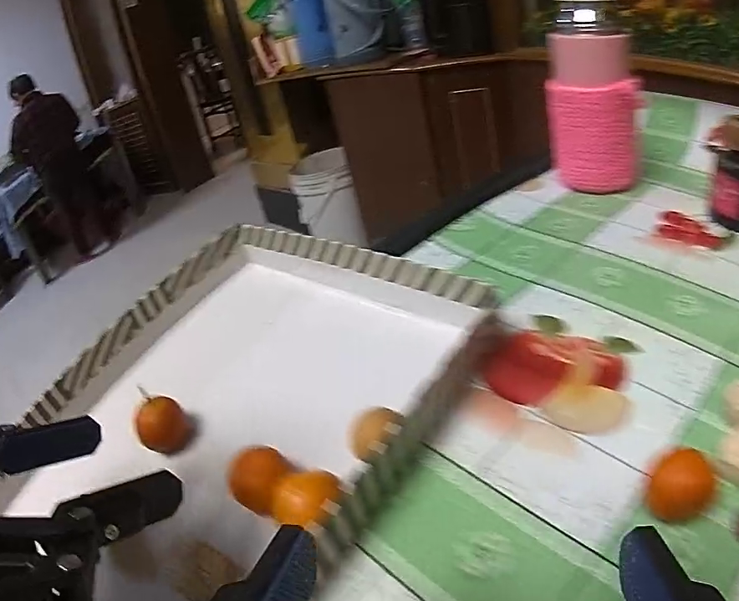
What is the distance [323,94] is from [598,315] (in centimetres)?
197.4

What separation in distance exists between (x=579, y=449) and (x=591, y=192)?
0.28 meters

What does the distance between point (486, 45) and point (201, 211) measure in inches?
88.18

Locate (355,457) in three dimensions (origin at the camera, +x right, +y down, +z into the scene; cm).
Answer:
(-0.8, 7.3, 23.6)

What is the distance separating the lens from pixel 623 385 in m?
0.24

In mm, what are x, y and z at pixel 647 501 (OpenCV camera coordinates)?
(111, 79, 173)

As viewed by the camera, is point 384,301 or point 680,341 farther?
point 384,301

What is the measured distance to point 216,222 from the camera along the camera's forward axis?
283.0 centimetres

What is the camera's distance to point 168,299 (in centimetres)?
35.6

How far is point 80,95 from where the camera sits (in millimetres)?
4033

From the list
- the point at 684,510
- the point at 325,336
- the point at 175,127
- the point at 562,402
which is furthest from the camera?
the point at 175,127

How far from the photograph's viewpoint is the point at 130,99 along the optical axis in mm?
3368

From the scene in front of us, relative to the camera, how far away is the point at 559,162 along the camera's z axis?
438 millimetres

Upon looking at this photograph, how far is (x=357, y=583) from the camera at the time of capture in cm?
19.3

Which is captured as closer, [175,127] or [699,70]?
[699,70]

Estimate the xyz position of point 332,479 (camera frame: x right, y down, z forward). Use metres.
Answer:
(-0.017, 0.075, 0.209)

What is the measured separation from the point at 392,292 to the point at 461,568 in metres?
0.18

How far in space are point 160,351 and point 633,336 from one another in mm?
312

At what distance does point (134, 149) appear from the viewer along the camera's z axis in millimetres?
3634

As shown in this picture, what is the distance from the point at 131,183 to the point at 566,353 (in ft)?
12.76

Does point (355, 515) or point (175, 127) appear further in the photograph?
point (175, 127)

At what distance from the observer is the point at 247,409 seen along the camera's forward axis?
287 mm

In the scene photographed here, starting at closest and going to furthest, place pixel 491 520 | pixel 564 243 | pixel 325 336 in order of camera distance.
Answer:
pixel 491 520 → pixel 325 336 → pixel 564 243
